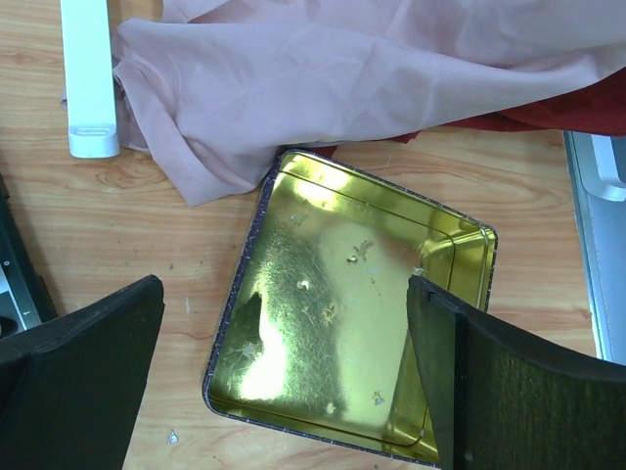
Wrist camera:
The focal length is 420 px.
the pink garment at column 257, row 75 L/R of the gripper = left
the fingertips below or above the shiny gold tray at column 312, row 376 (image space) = above
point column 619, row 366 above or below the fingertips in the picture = below
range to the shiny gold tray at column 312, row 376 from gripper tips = 17.5 cm
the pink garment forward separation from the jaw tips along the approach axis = 14.7 cm
